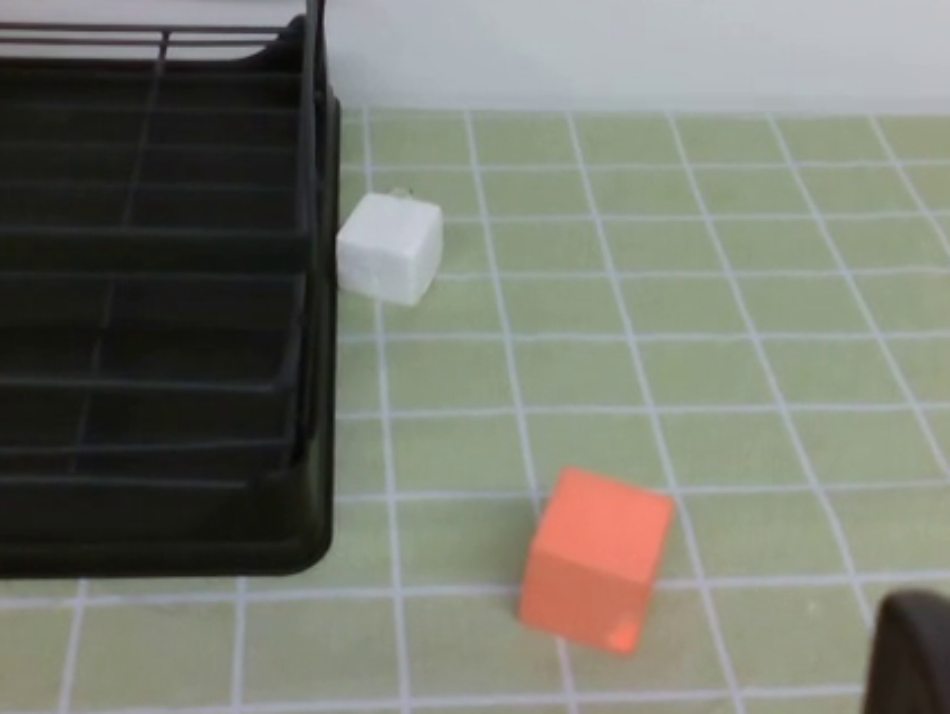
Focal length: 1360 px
(1) Is a rightward move in the image the correct choice for getting from the orange block located at 597,546 to the white cube located at 392,237?
Solution: no
(2) Suppose a bug flipped the camera feed horizontally. Would the orange block located at 597,546 then show up to the right or left of the white cube located at 392,237?
Solution: left
(3) Suppose the photo is turned upside down. Does the orange block located at 597,546 end up nearer the bottom than the white cube located at 392,237?
Solution: no
